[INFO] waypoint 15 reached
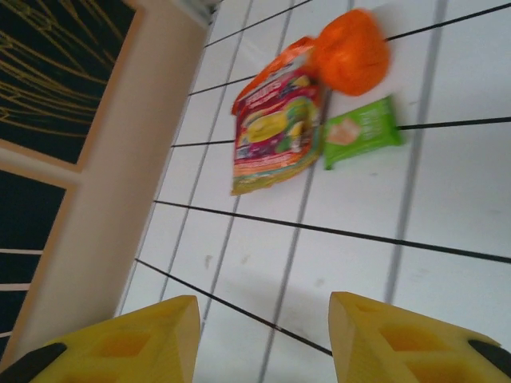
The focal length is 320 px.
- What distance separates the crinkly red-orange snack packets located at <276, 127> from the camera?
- 317 mm
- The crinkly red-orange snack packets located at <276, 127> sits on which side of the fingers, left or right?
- right
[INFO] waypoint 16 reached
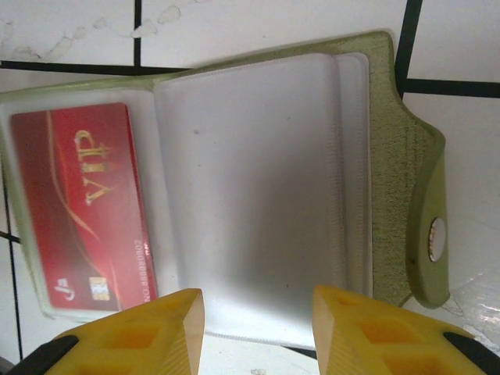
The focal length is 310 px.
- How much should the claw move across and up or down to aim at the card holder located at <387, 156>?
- 39 mm right, then 40 mm up
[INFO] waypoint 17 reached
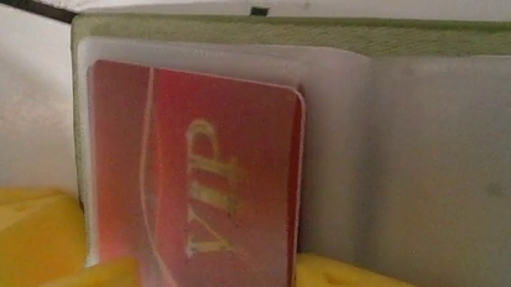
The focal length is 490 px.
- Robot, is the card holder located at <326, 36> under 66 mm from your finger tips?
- yes
